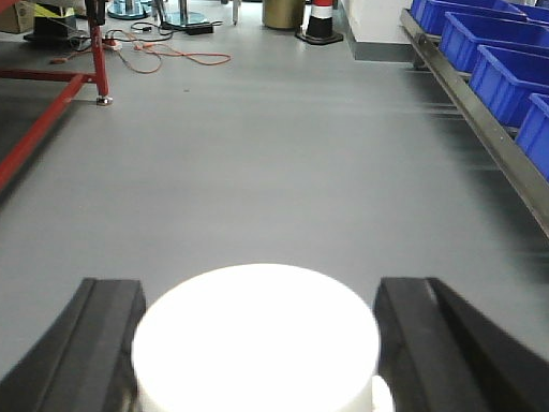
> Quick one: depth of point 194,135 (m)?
The camera is 2.336 m from point 194,135.
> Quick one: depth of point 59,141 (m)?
The camera is 2.249 m from point 59,141.
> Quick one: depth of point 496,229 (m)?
The camera is 1.929 m from point 496,229.
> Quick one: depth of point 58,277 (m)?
The camera is 1.605 m from point 58,277.
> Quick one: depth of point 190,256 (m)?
The camera is 1.708 m from point 190,256.
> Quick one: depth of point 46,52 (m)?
The camera is 3.002 m from point 46,52.
